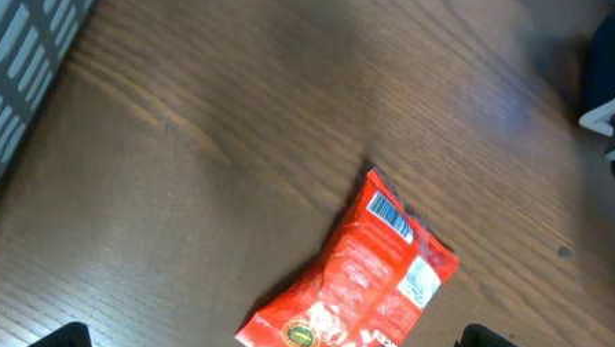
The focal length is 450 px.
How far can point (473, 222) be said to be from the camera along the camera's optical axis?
41.2cm

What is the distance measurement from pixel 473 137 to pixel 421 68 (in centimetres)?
8.0

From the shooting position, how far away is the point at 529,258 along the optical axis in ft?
1.398

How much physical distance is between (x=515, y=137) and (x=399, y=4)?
0.165 m

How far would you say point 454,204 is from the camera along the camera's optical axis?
40.9 cm

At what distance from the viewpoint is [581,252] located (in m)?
0.446

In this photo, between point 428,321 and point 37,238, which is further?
point 428,321

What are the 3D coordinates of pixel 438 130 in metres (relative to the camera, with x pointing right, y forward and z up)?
(0.116, 0.414, 0.039)

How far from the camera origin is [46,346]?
3.07 inches

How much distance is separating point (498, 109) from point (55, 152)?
15.21 inches

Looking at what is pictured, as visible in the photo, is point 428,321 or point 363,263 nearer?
point 363,263

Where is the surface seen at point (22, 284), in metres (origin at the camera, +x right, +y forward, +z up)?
(-0.197, 0.289, -0.077)

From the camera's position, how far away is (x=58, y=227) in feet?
0.990

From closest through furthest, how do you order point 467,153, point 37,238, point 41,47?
1. point 41,47
2. point 37,238
3. point 467,153

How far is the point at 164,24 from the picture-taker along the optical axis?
0.348 meters

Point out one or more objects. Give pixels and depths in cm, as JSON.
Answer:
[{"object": "red snack packet", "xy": [357, 292], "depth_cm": 32.7}]

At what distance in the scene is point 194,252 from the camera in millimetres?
330

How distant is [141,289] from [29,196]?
0.338 ft
